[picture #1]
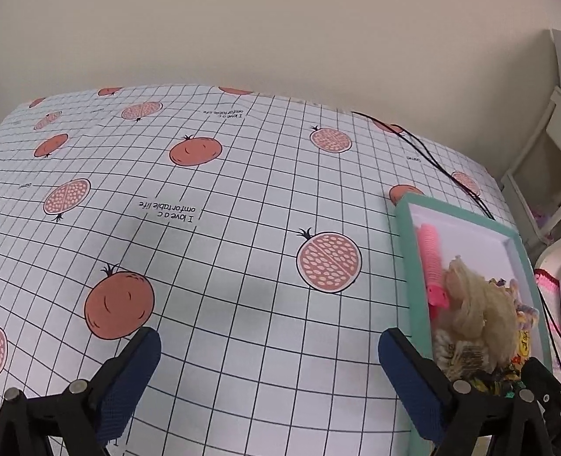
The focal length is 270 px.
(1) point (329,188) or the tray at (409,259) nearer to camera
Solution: the tray at (409,259)
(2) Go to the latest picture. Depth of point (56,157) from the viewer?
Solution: 29.7 centimetres
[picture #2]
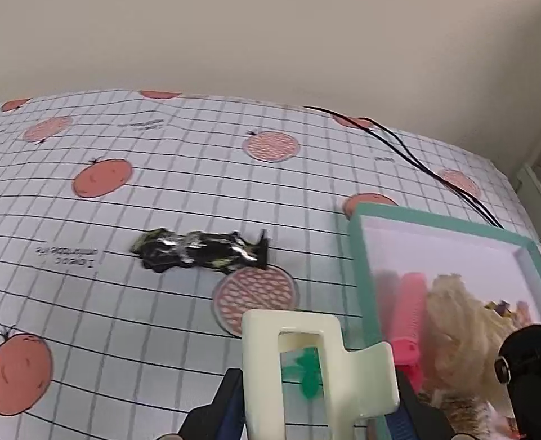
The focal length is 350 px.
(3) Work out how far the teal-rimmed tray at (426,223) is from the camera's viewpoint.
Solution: 31.5 centimetres
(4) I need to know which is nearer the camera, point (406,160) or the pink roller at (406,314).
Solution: the pink roller at (406,314)
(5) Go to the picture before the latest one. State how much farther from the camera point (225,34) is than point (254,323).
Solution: 20.4 centimetres
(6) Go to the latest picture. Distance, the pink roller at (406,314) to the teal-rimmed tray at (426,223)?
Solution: 13.0 centimetres
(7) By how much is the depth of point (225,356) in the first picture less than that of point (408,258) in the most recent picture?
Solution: 11.8 centimetres
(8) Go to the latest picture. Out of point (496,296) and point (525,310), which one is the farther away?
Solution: point (496,296)
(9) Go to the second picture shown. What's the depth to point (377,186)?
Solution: 37.5 centimetres
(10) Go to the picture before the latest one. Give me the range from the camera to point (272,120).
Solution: 39.1 centimetres
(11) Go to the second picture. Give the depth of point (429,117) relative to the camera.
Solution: 51.2 centimetres
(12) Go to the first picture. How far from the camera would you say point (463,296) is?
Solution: 18.4 centimetres
